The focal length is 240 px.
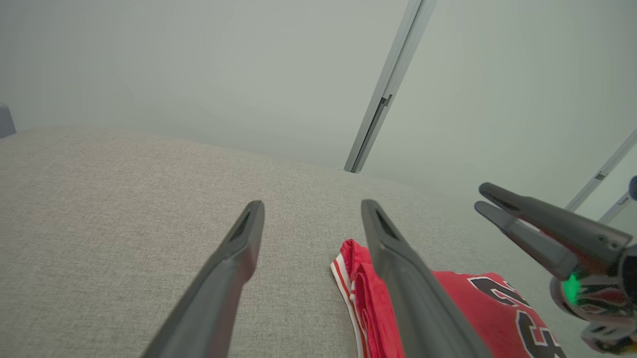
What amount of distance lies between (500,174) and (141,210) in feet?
3.346

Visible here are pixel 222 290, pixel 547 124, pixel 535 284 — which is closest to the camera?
pixel 222 290

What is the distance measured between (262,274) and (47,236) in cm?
18.4

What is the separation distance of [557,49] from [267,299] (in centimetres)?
95.8

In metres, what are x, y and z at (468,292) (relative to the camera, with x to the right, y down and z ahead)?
(0.145, 0.117, 0.233)

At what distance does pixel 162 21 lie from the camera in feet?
1.690

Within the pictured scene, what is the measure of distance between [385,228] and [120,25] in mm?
697

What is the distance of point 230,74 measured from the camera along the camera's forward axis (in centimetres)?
59.1

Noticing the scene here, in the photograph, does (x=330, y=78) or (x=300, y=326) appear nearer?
(x=300, y=326)

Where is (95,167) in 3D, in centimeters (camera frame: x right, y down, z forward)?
(-26.9, -0.6, 28.9)

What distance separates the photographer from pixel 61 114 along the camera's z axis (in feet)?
1.884

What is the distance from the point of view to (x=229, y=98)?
61.7 cm

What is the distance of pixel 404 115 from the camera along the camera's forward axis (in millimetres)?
721

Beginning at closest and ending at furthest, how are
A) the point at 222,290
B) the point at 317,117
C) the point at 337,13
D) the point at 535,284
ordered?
the point at 222,290 → the point at 535,284 → the point at 337,13 → the point at 317,117

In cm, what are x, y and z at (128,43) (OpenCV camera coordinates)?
(-41.8, -28.4, 52.5)

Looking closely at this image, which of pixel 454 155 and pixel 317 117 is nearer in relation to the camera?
pixel 317 117

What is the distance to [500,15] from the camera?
0.607 meters

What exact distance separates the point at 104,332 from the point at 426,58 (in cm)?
76.9

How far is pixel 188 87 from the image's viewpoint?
59.1 cm

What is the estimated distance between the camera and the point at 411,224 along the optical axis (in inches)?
14.18

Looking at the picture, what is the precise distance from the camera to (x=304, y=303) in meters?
0.209

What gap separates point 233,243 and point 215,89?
0.610 m

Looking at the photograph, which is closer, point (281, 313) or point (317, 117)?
point (281, 313)
